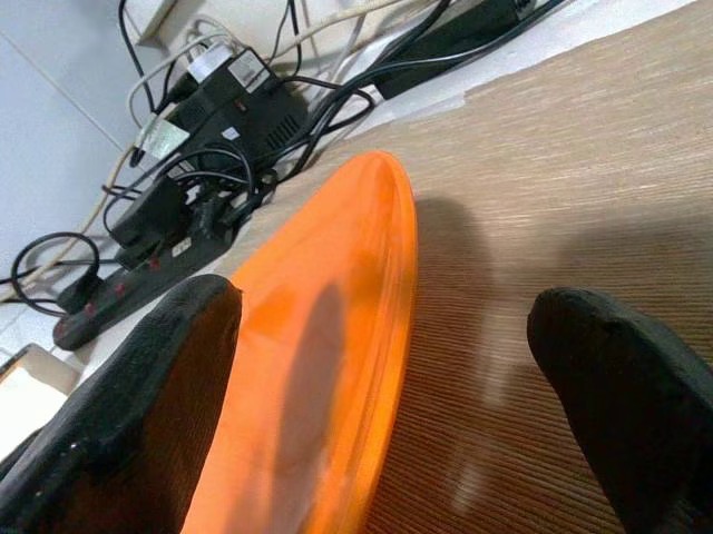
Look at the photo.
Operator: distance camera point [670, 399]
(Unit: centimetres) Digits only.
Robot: 6.2
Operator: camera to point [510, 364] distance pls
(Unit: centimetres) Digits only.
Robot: 12.1
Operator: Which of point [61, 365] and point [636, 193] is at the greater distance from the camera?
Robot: point [61, 365]
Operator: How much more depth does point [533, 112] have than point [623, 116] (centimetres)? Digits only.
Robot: 4.7
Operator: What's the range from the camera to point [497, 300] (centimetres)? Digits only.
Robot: 14.2
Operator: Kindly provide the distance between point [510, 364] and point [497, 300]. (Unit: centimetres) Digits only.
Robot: 2.6
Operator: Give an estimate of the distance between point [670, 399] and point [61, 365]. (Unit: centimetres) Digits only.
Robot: 47.9
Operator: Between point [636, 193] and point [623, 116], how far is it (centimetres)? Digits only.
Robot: 4.9
